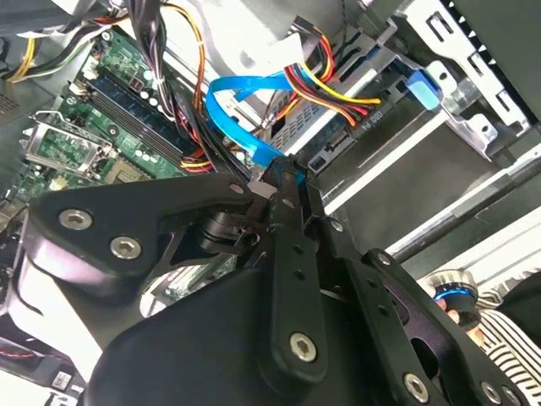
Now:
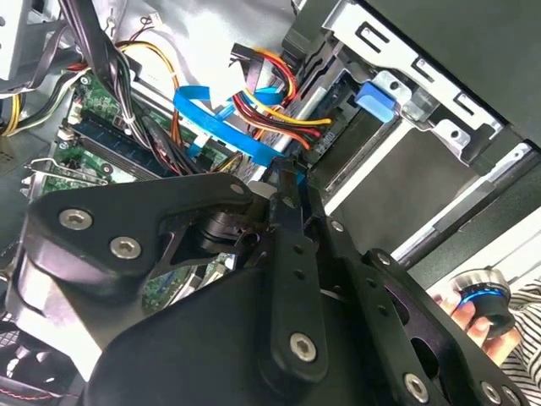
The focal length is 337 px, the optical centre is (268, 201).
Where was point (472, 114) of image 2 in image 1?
[508, 111]
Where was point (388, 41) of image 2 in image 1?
[452, 32]
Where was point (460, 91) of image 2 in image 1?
[503, 88]
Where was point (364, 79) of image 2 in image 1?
[417, 66]
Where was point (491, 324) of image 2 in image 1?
[459, 320]
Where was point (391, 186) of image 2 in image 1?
[400, 178]
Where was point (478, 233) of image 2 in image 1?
[491, 220]
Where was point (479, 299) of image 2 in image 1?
[451, 297]
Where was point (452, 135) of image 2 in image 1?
[483, 129]
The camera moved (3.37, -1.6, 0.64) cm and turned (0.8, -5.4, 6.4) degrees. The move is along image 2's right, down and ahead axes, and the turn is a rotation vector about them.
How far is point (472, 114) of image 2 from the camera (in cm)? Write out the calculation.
Match in image 1: (508, 111)
Lens distortion: small
With the camera's turn undone = (508, 111) rotated by (-0.8, 5.4, -6.4) degrees = (546, 80)
Shift in x = 546 − 472 = 74 px
Pixels from centre = 546 − 268 = 278 px
Depth = (focal length × move right − pixels from centre × move ahead) ÷ shift = (337 × 3.37 − 278 × 0.64) ÷ 74 = (1135.69 − 177.92) ÷ 74 = 957.77 ÷ 74 = 12.9 cm
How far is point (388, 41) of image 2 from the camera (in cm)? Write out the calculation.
Match in image 1: (452, 32)
Lens distortion: small
With the camera's turn undone = (452, 32) rotated by (-0.8, 5.4, -6.4) degrees = (473, 6)
Shift in x = 473 − 388 = 85 px
Pixels from centre = 473 − 268 = 205 px
Depth = (focal length × move right − pixels from centre × move ahead) ÷ shift = (337 × 3.37 − 205 × 0.64) ÷ 85 = (1135.69 − 131.2) ÷ 85 = 1004.49 ÷ 85 = 11.8 cm
